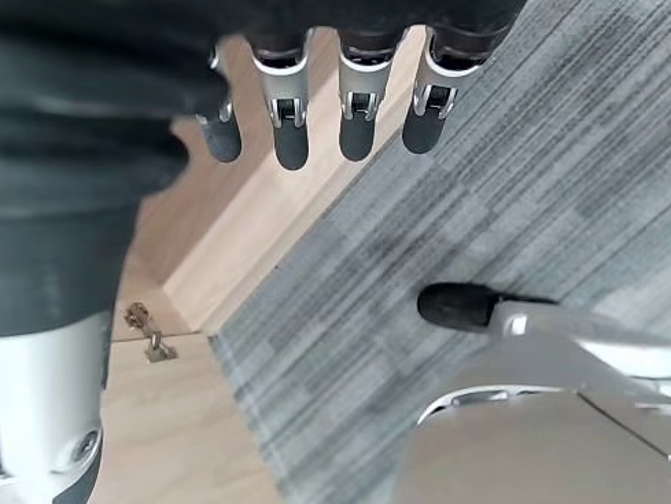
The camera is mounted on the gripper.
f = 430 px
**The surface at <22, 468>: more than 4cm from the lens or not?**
Yep.

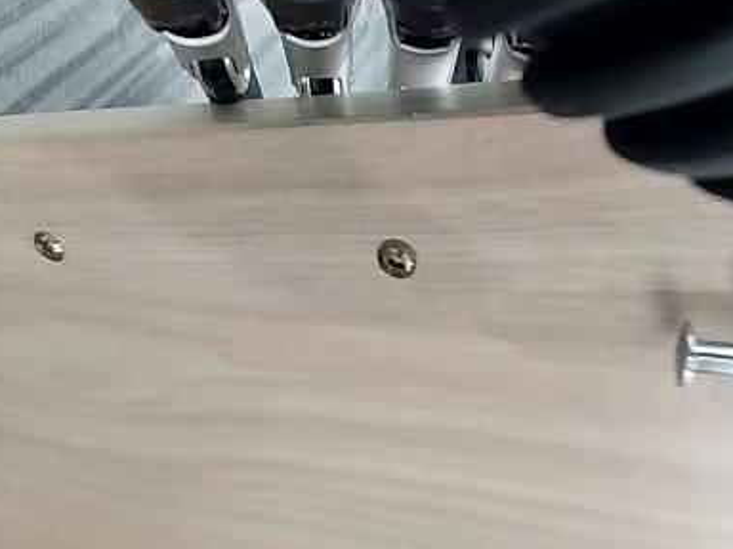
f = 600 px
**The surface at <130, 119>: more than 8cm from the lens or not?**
Yep.

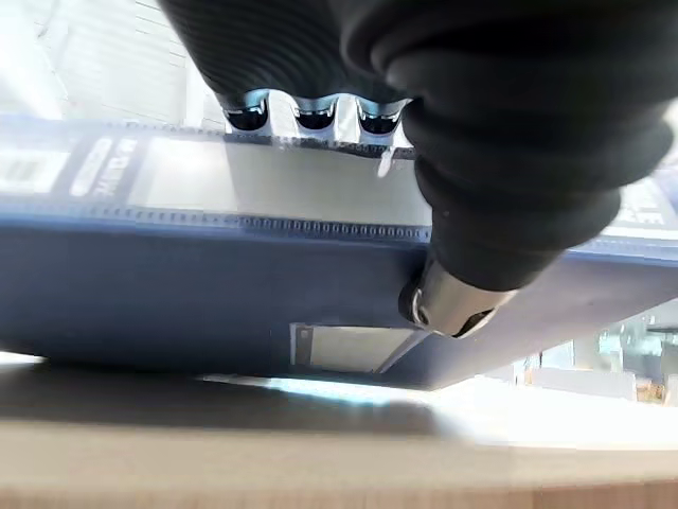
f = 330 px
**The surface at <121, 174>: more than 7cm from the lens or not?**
Yep.

